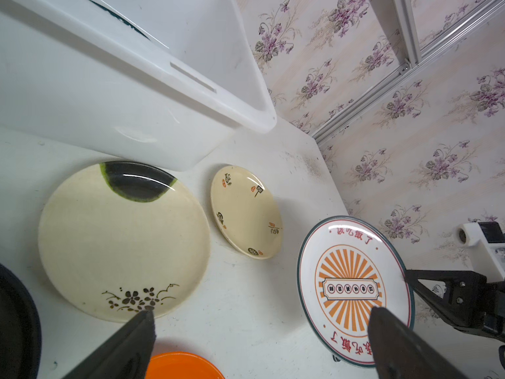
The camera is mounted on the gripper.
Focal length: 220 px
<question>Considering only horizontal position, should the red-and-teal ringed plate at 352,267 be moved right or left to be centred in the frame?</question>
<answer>left</answer>
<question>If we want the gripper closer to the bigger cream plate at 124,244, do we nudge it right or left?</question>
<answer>left</answer>
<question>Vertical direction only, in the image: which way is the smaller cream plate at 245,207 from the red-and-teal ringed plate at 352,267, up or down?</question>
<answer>up</answer>
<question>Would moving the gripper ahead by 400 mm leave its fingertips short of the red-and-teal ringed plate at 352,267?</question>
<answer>Nope</answer>
